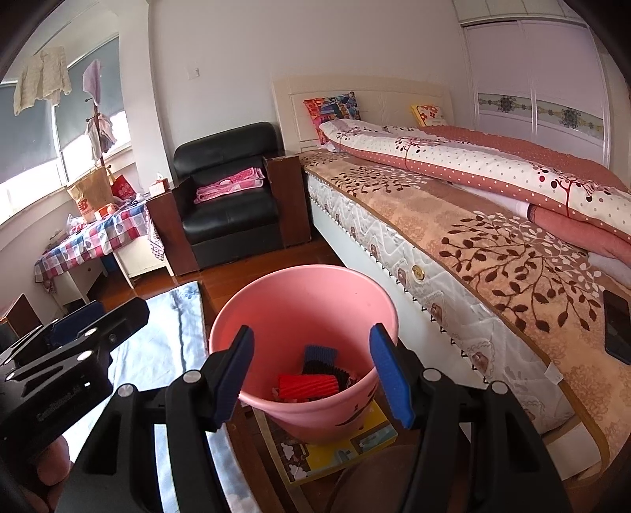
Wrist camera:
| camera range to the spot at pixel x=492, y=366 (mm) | 328 |
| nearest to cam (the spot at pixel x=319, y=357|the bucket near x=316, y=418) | bucket near x=316, y=418 |
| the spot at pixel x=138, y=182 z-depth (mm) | 1582 |
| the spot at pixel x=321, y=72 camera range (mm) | 1517 |
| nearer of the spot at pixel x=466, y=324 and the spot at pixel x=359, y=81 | spot at pixel x=466, y=324 |
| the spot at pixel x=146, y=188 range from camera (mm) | 1563 |
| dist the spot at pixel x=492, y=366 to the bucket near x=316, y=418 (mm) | 344 |
